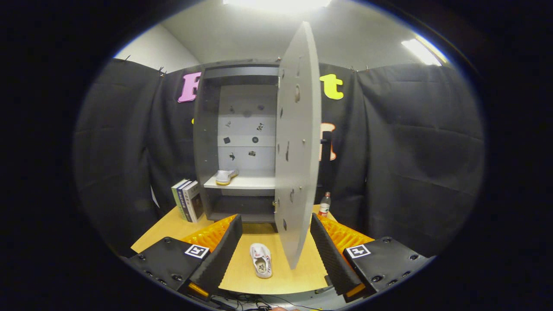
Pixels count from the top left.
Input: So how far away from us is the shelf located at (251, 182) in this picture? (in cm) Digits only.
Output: 20.8
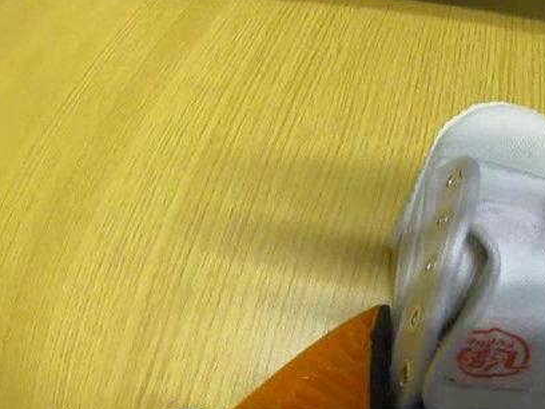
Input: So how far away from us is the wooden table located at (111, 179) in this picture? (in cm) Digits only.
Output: 23.0
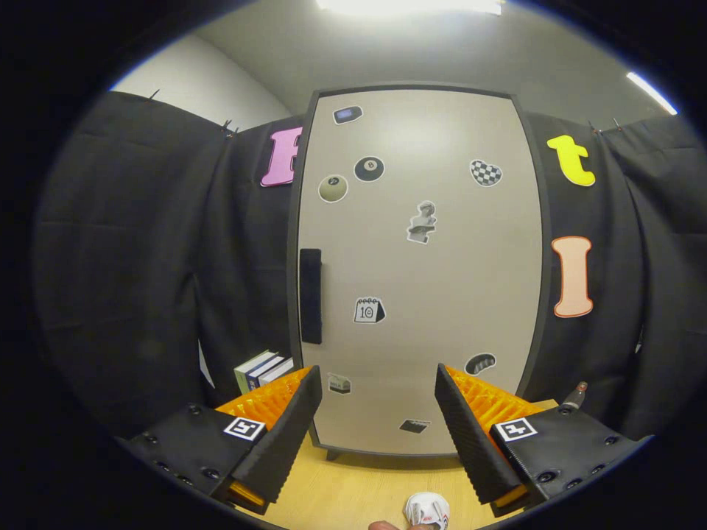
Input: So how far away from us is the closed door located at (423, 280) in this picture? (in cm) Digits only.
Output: 31.0
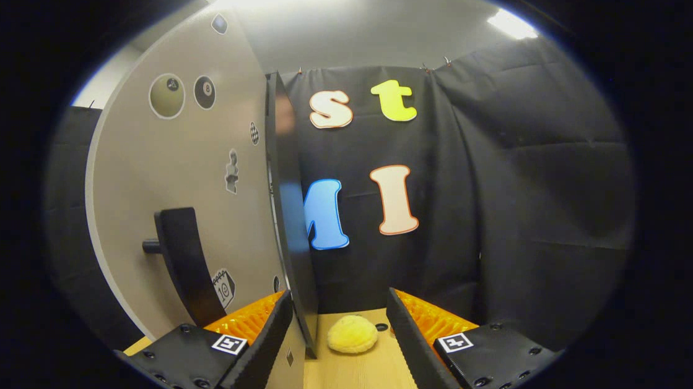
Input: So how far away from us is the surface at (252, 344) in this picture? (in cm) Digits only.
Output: 6.1
